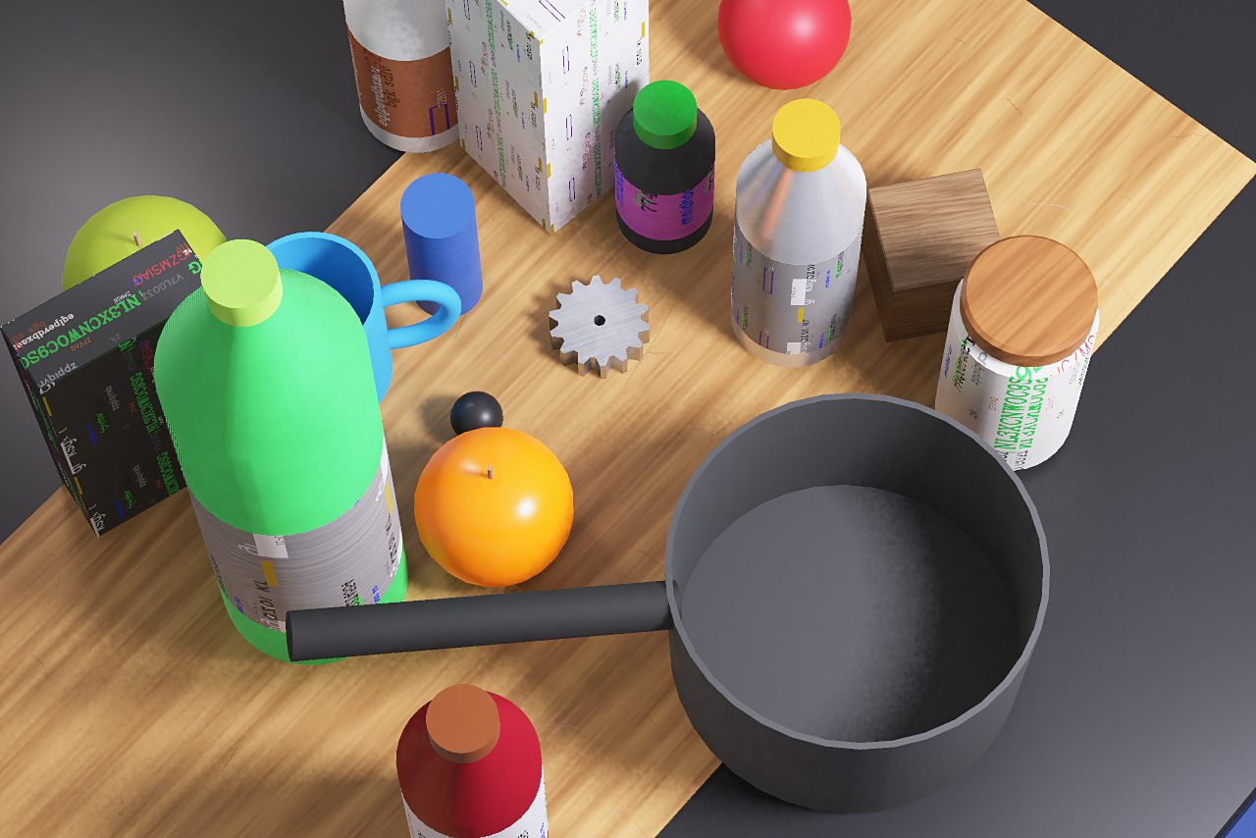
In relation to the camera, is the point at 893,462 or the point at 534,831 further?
the point at 893,462

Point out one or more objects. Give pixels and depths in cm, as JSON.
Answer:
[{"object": "gear", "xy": [600, 327], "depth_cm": 158.8}, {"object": "bottle", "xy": [664, 170], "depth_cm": 155.2}]

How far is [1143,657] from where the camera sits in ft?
5.023

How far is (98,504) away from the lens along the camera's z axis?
1531 millimetres

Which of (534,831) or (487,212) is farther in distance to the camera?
(487,212)

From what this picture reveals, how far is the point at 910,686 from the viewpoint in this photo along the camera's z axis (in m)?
1.520

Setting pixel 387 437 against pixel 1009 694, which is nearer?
pixel 1009 694

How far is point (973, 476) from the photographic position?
1.500 m

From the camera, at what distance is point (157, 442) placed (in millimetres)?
1514

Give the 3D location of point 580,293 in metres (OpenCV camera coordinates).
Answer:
(-0.023, -0.061, 1.596)

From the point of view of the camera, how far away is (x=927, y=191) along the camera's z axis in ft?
5.151

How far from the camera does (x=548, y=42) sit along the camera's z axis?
1.466 meters

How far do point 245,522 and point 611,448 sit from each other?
24.9cm

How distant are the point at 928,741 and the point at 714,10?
1.458 feet

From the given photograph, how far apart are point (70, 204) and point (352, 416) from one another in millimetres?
363

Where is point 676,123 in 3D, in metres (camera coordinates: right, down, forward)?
(0.023, -0.138, 1.535)

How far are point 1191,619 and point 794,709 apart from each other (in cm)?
19.3

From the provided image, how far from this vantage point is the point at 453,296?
1.548 metres
